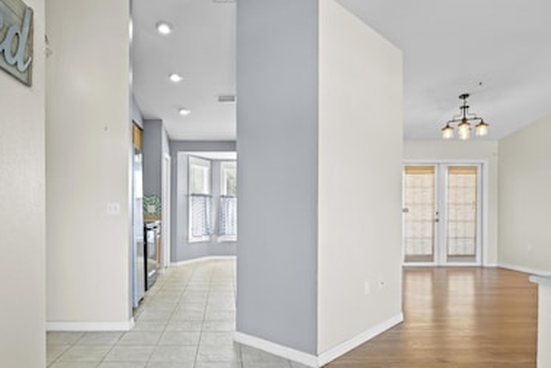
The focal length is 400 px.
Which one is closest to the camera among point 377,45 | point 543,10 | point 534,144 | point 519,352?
point 519,352

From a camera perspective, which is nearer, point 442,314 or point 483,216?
point 442,314

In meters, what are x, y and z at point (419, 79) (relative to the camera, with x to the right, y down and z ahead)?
(1.90, -1.37, 5.97)

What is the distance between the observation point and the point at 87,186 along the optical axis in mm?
3519

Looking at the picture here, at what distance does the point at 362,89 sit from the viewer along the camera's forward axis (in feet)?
11.8

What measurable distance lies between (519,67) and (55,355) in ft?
21.1

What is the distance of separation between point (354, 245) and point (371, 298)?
60 centimetres

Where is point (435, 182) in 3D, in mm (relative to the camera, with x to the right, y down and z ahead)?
(3228, 39, 8848)

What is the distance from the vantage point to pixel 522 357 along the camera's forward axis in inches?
126

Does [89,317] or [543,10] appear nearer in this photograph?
[89,317]

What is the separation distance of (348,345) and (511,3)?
3.67m

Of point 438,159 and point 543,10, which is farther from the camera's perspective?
point 438,159

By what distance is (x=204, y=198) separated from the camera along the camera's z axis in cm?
912

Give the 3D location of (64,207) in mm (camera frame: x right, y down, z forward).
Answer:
(-1949, 217, 3478)

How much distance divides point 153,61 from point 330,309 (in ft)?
12.8

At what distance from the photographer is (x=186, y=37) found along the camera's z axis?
15.3 ft

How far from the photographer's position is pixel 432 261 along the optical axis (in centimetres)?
867

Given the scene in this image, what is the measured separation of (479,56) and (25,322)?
5.70 metres

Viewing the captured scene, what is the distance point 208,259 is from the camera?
9.16 metres

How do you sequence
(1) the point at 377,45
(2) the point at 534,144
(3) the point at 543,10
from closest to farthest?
1. (1) the point at 377,45
2. (3) the point at 543,10
3. (2) the point at 534,144

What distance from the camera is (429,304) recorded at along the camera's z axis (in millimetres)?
5014

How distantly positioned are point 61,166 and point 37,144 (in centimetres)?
193

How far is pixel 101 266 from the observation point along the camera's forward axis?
3.46 m
